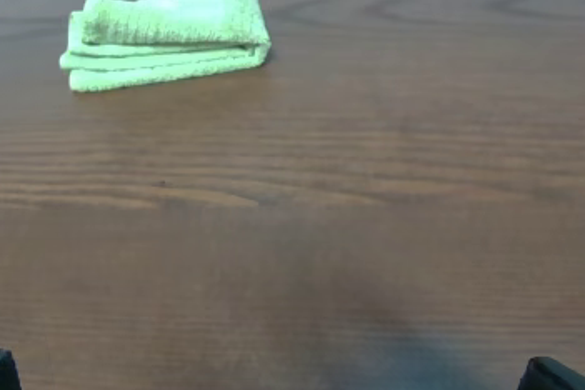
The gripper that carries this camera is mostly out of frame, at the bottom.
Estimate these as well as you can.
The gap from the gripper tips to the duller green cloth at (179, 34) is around 376 millimetres.
